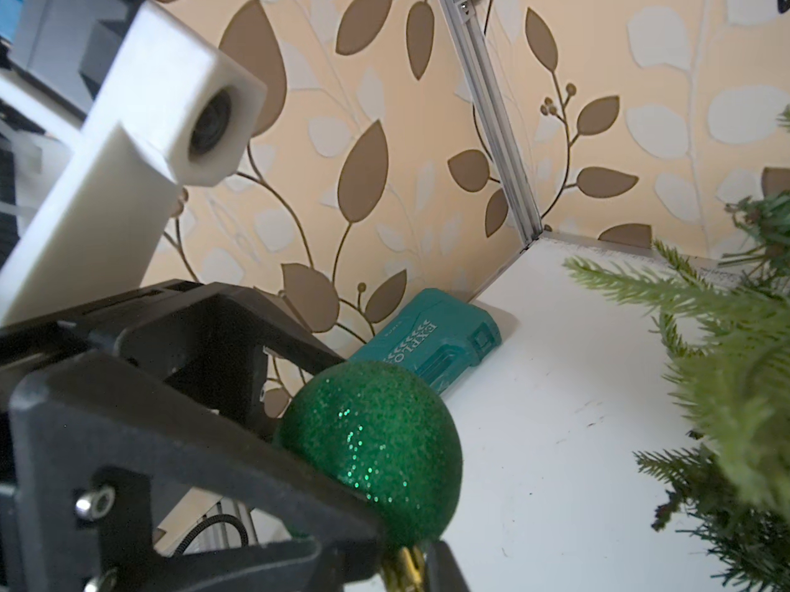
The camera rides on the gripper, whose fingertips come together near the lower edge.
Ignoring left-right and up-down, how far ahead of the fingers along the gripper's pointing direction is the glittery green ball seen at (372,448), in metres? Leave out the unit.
0.028
